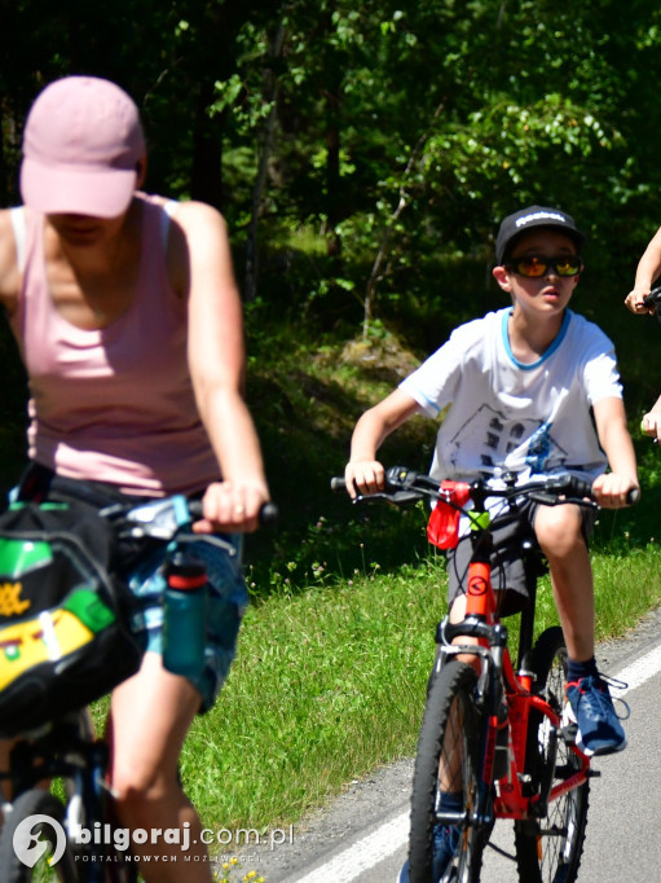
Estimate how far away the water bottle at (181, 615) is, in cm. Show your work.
Endpoints: (184, 554), (182, 675)
Physical size ≈ 23.5 cm
Size in the image = sqrt((184 - 182)^2 + (675 - 554)^2) = 121 px
Focal length ≈ 3700 px
Distance from the camera = focal length * physical size / size in the image = 3700 * 23.5 / 121 = 718.6 cm
